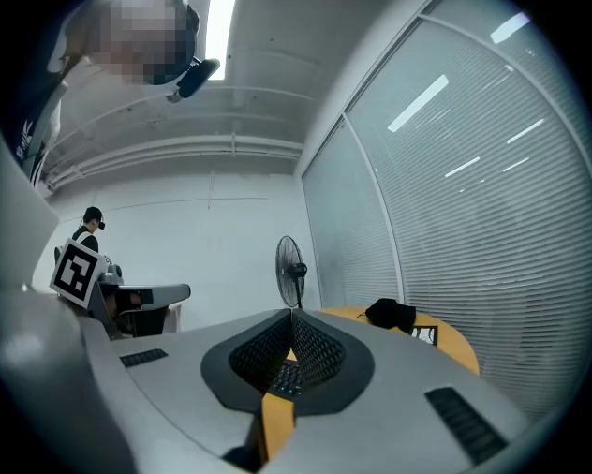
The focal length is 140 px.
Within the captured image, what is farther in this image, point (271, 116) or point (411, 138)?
point (271, 116)

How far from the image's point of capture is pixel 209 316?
1.224 metres

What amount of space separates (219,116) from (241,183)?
0.945 metres

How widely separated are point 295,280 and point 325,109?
5.538ft

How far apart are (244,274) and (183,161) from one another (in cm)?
172.2

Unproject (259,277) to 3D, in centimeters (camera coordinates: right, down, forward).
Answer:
(-39.4, 44.4, 148.2)

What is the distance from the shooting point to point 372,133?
0.700 m

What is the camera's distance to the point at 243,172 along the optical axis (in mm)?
1715

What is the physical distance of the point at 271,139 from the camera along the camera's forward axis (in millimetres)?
1455

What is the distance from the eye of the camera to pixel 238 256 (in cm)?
146.9

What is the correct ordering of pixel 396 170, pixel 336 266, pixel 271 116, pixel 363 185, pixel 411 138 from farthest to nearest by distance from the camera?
pixel 271 116
pixel 336 266
pixel 363 185
pixel 396 170
pixel 411 138

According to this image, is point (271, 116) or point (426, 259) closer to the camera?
point (426, 259)

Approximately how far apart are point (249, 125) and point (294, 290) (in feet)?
7.076

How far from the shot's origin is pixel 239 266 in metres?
1.445

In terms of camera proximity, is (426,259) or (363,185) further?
(363,185)

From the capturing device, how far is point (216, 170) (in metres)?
1.608

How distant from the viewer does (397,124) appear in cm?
53.0

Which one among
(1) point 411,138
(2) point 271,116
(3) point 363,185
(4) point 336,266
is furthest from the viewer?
(2) point 271,116

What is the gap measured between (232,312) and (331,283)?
1067 mm

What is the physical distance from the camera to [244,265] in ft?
4.804

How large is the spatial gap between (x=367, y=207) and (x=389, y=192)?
186 mm

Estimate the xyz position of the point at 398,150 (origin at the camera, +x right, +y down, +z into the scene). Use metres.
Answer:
(0.537, -0.459, 0.575)

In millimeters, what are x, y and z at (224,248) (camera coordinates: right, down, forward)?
(-777, 126, 1438)
